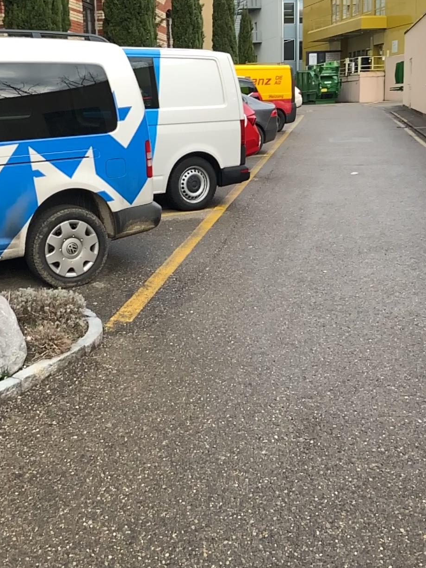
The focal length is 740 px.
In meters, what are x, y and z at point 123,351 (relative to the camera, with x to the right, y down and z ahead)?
(-0.51, 0.39, 4.25)

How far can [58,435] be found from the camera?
3.29m

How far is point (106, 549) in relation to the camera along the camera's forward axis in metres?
2.52

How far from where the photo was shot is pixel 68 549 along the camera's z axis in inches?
99.0

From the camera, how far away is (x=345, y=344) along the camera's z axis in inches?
170

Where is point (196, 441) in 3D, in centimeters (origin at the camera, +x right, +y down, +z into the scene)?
(-7, 68, 325)

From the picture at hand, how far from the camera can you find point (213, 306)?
16.3ft

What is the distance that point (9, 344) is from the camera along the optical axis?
12.2 ft

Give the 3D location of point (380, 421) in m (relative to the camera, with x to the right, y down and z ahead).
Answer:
(0.76, 0.62, 3.43)

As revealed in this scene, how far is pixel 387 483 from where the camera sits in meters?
2.92

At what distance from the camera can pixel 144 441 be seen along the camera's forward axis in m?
3.24

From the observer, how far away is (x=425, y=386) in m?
3.80

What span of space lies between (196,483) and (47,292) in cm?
215
